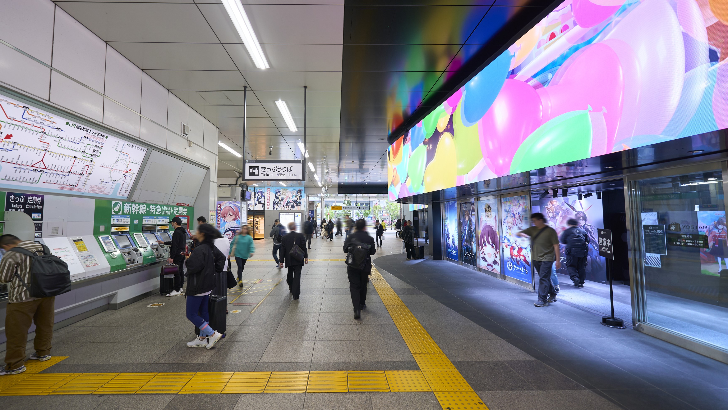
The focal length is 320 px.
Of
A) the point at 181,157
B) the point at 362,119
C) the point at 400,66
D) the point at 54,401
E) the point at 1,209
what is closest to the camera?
the point at 54,401

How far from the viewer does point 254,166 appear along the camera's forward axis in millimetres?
6895

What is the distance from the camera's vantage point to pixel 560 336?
422 centimetres

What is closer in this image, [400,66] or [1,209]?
[1,209]

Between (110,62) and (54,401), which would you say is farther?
(110,62)

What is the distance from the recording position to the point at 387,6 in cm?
392

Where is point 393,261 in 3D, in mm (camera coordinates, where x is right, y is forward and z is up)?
(997, 11370, -1956)

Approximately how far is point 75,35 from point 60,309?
368 centimetres

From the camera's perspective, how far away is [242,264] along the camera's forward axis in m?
6.88

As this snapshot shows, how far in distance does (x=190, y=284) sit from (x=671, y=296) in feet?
19.2

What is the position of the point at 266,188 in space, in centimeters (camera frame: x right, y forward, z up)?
(-543, 1727, 92)

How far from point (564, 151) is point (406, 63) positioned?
9.39 feet

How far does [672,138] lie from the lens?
2681 millimetres

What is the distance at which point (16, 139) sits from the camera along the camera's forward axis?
11.4 feet

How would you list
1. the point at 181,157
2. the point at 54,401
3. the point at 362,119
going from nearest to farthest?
the point at 54,401, the point at 181,157, the point at 362,119

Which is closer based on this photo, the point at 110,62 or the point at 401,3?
the point at 401,3

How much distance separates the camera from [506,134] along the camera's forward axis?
182 inches

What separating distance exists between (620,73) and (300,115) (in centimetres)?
614

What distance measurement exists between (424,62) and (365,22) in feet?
4.78

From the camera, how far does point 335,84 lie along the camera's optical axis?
6.09m

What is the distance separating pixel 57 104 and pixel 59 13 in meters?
1.15

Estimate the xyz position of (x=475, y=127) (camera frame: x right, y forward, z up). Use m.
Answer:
(1.82, 5.38, 1.28)

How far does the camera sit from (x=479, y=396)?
9.18ft
